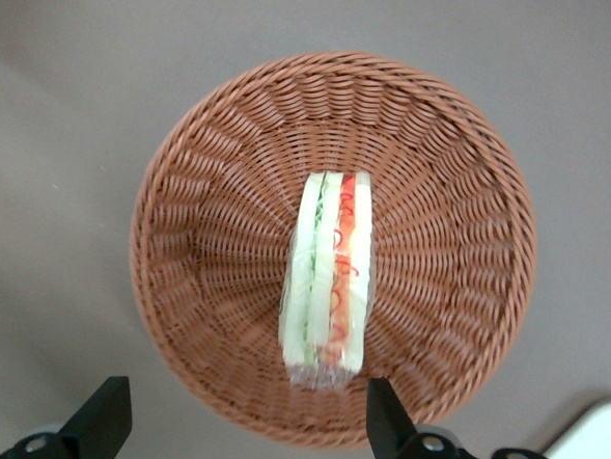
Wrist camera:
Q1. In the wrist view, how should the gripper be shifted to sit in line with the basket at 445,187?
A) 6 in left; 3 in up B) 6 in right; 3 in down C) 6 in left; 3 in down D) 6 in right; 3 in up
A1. D)

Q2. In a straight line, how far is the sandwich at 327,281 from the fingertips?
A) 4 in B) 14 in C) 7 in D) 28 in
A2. A)

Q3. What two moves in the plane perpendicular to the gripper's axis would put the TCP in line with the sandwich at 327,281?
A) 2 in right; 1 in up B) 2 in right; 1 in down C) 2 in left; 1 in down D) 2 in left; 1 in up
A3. A)

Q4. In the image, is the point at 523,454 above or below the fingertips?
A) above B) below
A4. B)

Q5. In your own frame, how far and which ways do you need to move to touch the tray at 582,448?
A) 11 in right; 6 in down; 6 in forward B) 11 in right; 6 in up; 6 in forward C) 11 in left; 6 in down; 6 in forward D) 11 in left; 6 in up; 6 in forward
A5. A)

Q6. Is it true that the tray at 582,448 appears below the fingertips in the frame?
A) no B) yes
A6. B)

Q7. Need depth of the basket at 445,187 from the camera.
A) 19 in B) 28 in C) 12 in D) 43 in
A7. C)

